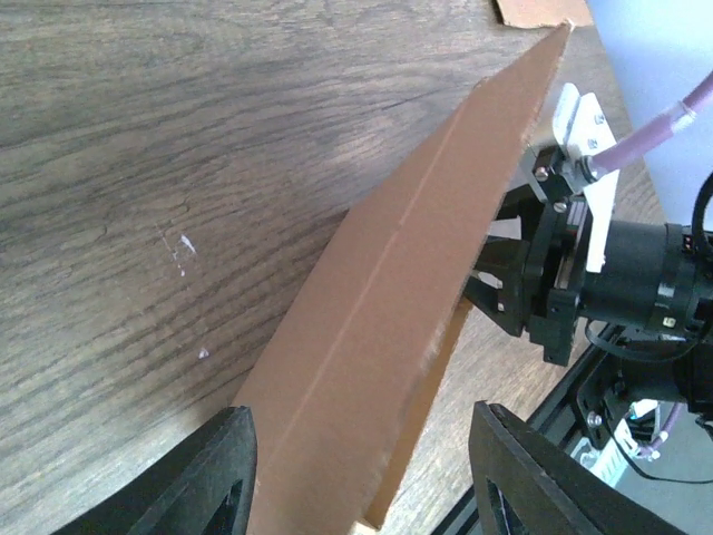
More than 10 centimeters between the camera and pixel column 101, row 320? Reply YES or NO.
YES
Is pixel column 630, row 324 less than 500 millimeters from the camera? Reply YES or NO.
YES
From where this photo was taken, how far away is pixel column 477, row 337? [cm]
37.3 centimeters
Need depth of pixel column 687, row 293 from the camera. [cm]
20.5 centimeters
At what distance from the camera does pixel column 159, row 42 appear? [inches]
10.2 inches
